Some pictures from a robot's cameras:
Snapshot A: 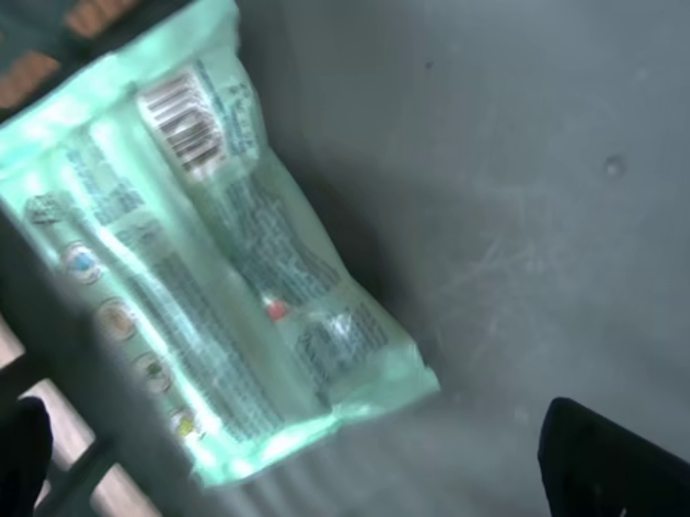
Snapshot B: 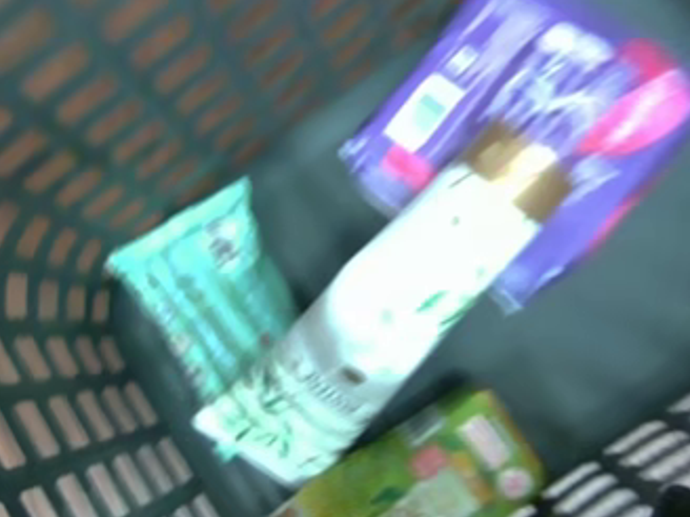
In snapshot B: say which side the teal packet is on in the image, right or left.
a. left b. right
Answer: a
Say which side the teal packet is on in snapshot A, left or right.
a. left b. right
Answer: a
